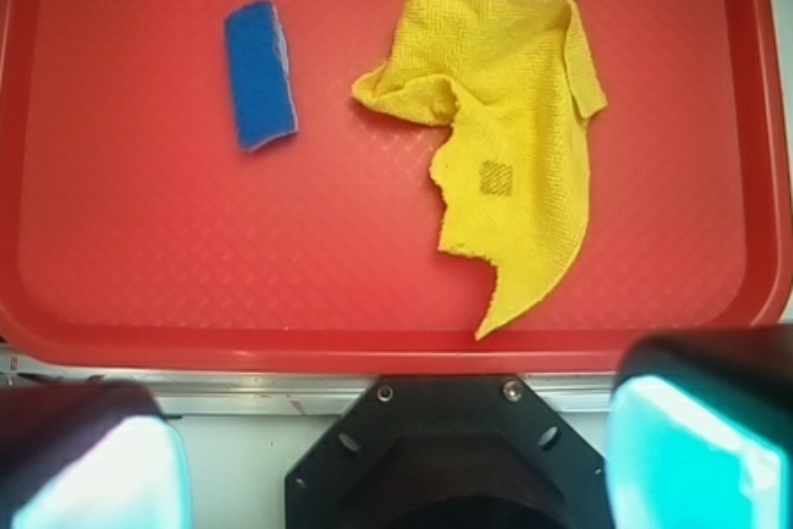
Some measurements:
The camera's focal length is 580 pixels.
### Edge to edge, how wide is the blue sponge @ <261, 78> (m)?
Best guess: 0.029 meters.

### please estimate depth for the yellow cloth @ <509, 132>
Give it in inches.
11.1 inches, roughly.

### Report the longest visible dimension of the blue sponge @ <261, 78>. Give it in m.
I'd put the blue sponge @ <261, 78> at 0.071 meters.

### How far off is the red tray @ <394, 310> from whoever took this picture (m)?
Approximately 0.284 meters.

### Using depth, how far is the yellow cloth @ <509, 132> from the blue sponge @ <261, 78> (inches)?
About 4.8 inches, straight-line.

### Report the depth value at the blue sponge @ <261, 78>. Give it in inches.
Roughly 11.0 inches from the viewpoint.

